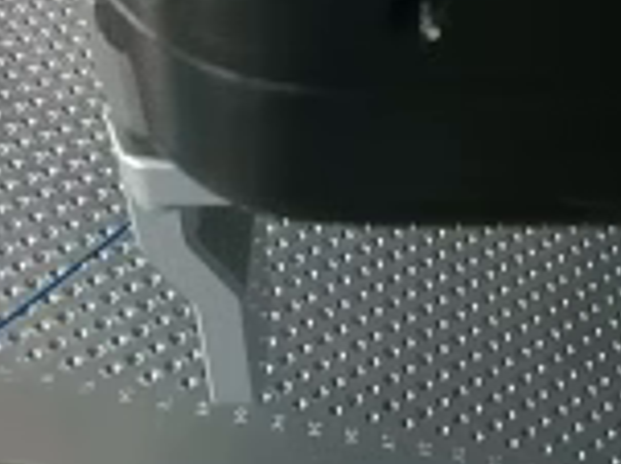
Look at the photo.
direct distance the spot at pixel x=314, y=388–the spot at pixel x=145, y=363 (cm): 9.1
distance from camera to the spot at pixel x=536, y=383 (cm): 71.2
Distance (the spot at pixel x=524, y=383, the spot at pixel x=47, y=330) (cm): 26.7
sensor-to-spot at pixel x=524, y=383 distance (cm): 71.0
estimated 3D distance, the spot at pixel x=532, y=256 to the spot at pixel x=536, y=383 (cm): 10.9
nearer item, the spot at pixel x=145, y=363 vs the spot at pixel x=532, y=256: spot at pixel x=145, y=363
